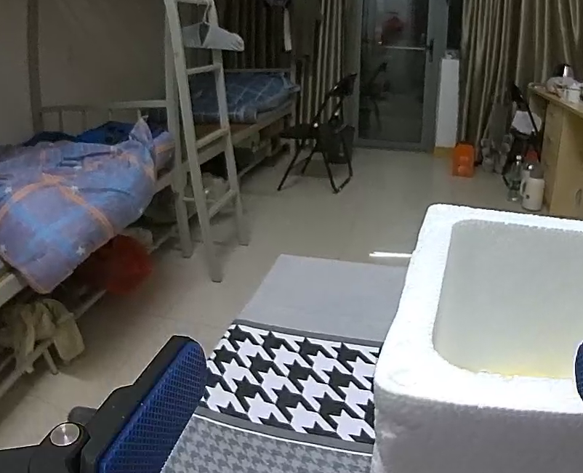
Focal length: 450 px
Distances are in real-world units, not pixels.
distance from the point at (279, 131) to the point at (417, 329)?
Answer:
Approximately 3455 mm.
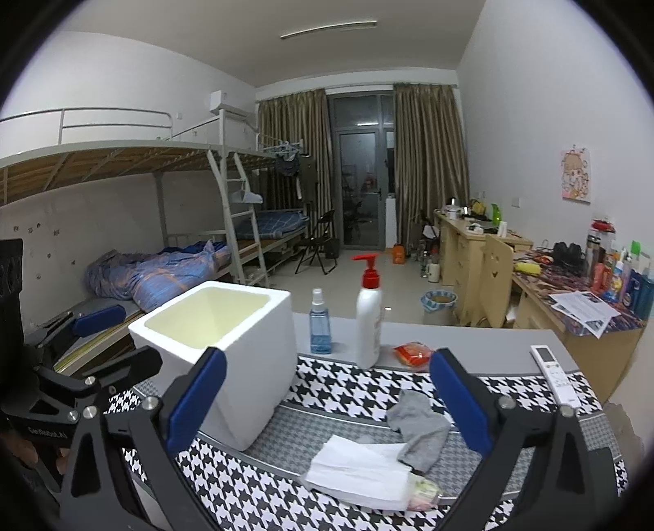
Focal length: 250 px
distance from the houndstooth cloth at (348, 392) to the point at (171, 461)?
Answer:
Approximately 361 mm.
